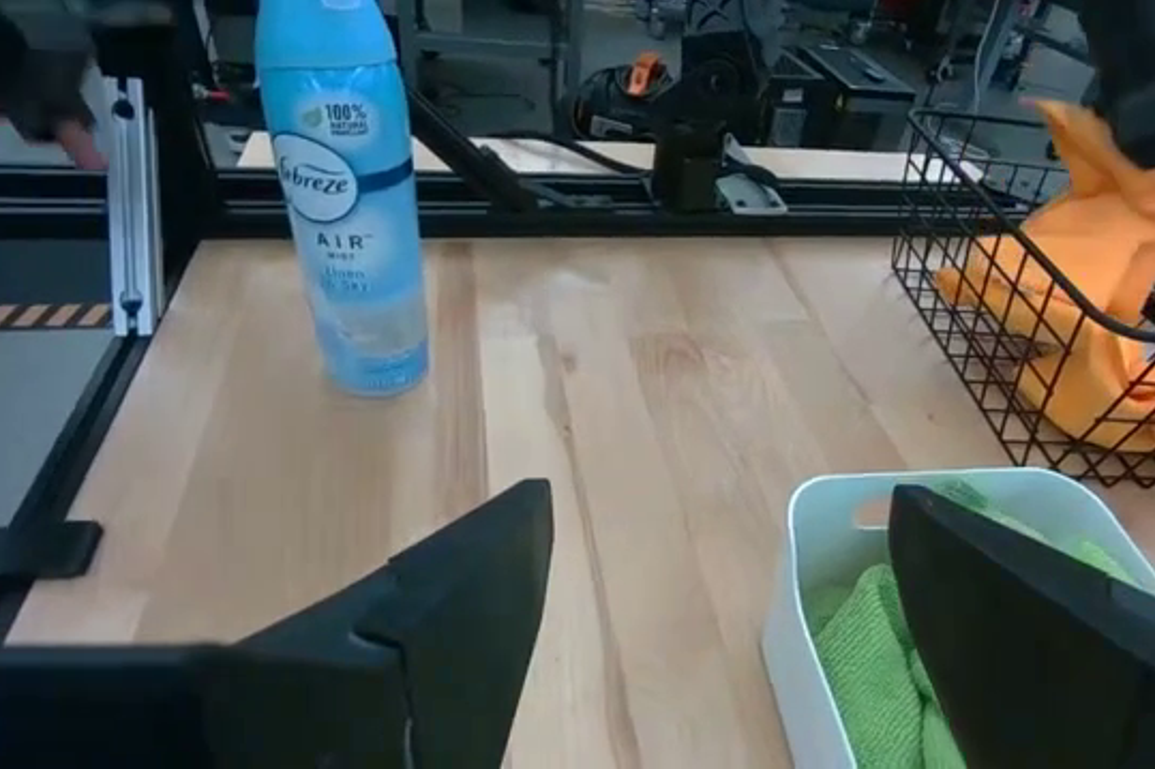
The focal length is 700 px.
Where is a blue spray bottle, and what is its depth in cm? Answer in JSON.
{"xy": [331, 91], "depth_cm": 27.7}
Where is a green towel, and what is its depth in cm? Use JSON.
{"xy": [856, 617], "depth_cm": 25.4}
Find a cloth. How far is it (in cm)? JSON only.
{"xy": [1113, 230], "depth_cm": 42.5}
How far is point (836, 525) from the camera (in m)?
0.283
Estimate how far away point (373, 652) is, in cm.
5.6
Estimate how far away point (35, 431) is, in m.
0.337
